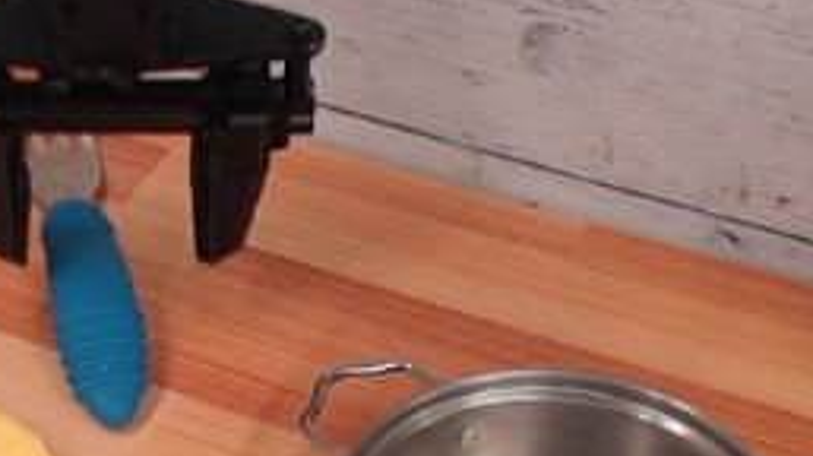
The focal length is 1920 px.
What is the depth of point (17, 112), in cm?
47.2
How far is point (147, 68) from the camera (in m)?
0.454
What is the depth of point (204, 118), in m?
0.475
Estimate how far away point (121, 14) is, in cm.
44.2
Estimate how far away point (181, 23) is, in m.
0.462
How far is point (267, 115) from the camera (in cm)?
46.5
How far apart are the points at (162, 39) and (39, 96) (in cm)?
3.9
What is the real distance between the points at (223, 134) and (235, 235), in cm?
3.6
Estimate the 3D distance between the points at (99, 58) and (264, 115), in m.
0.043
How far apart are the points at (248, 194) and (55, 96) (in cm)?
5.4
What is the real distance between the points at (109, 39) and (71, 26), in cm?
0.9
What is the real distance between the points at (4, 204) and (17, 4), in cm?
5.0
